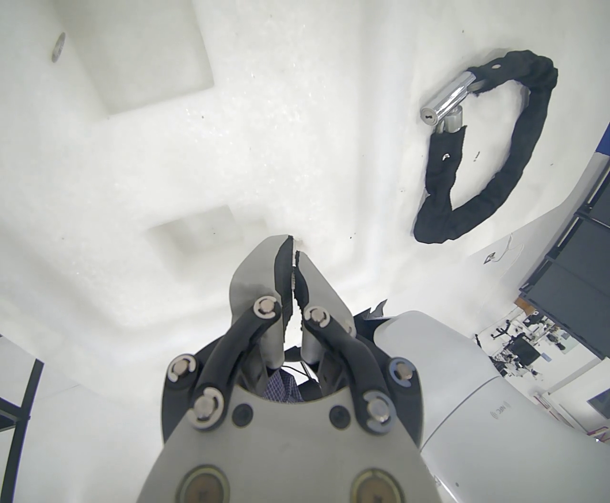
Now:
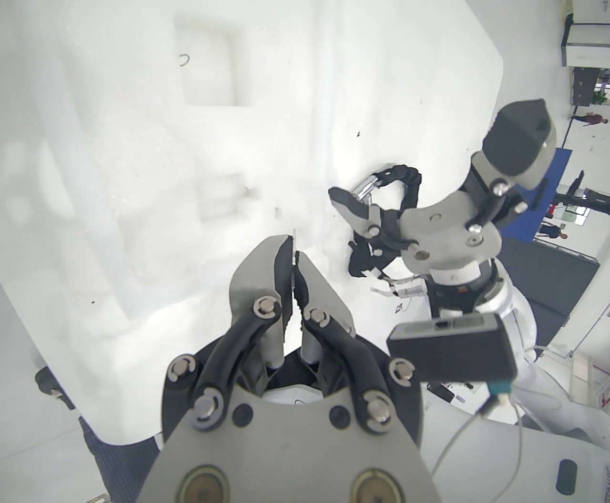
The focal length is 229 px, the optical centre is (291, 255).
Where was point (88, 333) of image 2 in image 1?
[61, 328]
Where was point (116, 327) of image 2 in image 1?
[90, 322]
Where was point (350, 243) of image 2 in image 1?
[421, 192]
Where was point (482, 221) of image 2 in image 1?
out of view
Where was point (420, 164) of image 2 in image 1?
[554, 54]
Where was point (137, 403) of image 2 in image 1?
[147, 381]
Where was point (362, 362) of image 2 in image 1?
on the gripper
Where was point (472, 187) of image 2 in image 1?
out of view
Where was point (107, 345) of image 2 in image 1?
[88, 337]
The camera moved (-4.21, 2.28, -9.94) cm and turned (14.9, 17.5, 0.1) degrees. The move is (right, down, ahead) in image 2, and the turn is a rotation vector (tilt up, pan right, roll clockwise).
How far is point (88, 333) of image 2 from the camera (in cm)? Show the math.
Same point in image 1: (61, 328)
Lens distortion: too large to triangulate
Estimated depth ≈ 18.2 cm
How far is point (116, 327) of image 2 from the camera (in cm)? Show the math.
Same point in image 1: (90, 322)
Lens distortion: too large to triangulate
Estimated depth ≈ 19.6 cm
